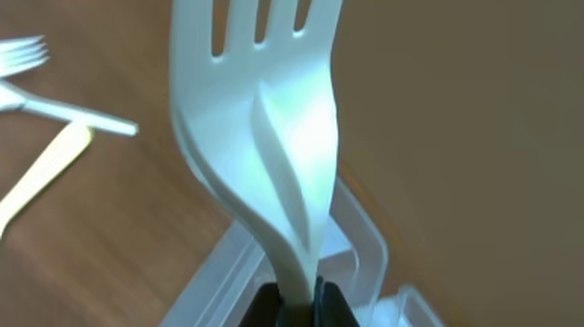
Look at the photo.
Estimate the camera's range to pixel (112, 121). Report lengths in meters. Tell me briefly. Answer: That's 0.430 m.
From where this photo was taken, how far away is pixel (454, 262)? Report lengths in meters. Tell me briefly. Answer: 0.733 m from the camera.
How far is pixel (183, 175) from pixel (486, 172)? Report lengths in meters. Tell me briefly. Answer: Looks like 0.381 m.
